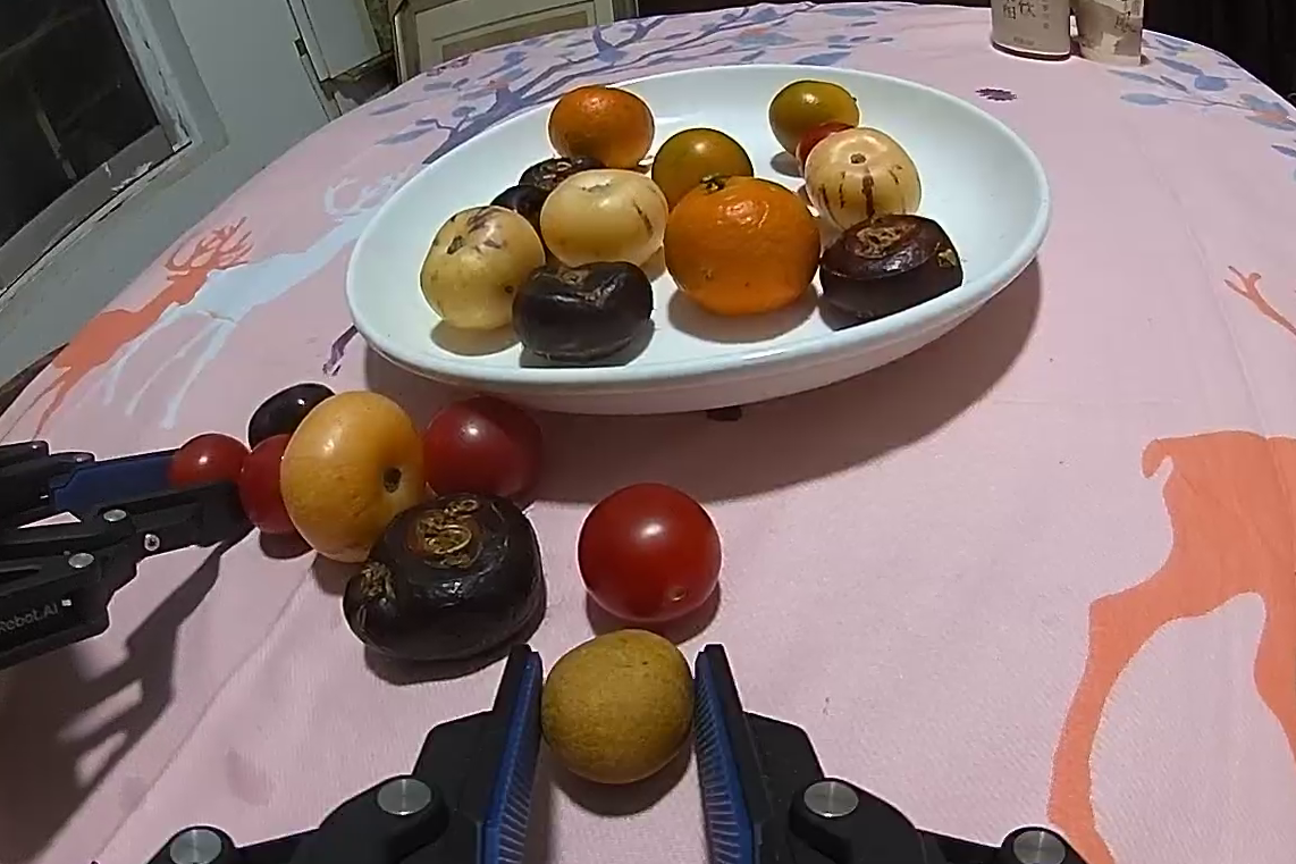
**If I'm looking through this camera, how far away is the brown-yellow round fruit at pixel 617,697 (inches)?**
4.5 in.

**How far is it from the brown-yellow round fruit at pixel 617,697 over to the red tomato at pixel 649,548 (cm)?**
Around 3.3 cm, point to point.

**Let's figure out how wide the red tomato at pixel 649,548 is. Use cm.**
I'd say 2.9 cm.

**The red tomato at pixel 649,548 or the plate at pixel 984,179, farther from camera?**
It would be the plate.

